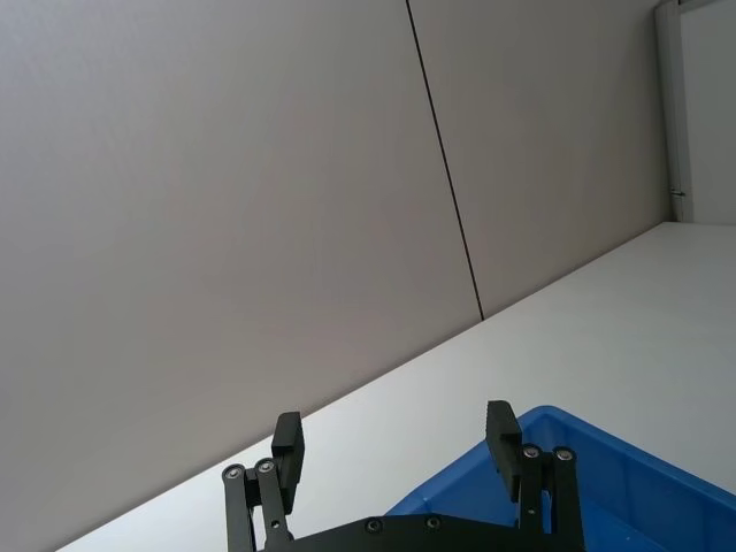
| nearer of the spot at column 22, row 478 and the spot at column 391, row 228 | the spot at column 22, row 478 |
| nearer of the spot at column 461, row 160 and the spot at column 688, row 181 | the spot at column 461, row 160 |
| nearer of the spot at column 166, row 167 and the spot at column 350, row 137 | the spot at column 166, row 167 |
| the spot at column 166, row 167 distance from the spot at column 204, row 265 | 102 millimeters |
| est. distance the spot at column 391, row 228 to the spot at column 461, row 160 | 134 millimeters |
